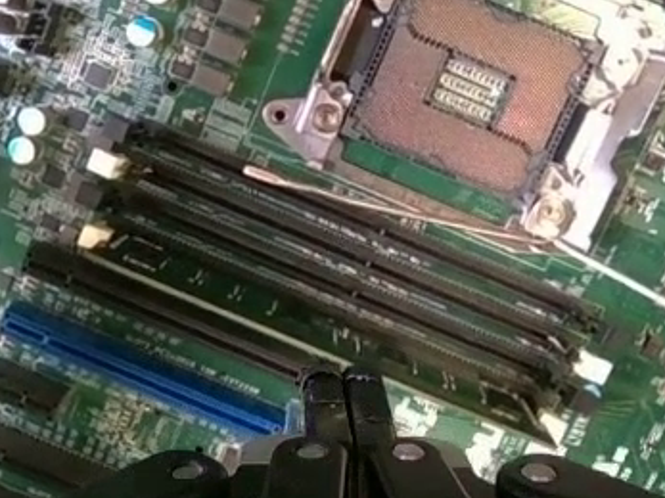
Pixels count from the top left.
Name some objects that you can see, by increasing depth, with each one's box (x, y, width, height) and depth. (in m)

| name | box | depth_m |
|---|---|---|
| black memory slot | [123, 224, 454, 218] | 0.217 |
| black memory slot | [25, 243, 291, 136] | 0.219 |
| black memory slot | [140, 151, 441, 205] | 0.222 |
| blue expansion slot | [0, 301, 284, 134] | 0.223 |
| black memory slot | [109, 203, 451, 186] | 0.223 |

